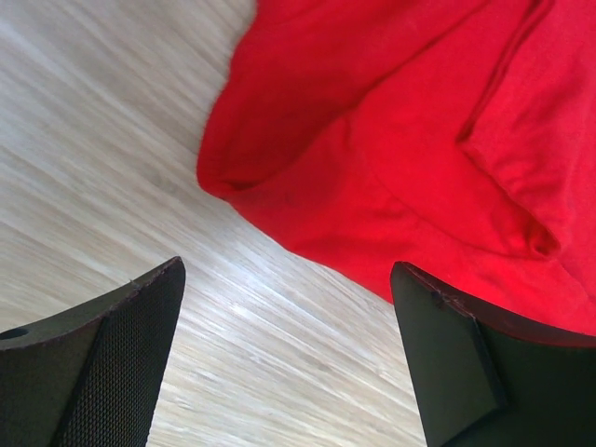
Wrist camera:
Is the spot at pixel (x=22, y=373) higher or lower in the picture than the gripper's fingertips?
Lower.
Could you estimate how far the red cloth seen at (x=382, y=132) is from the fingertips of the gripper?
9.2 cm.
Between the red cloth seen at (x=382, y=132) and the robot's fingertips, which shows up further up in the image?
The red cloth seen at (x=382, y=132).
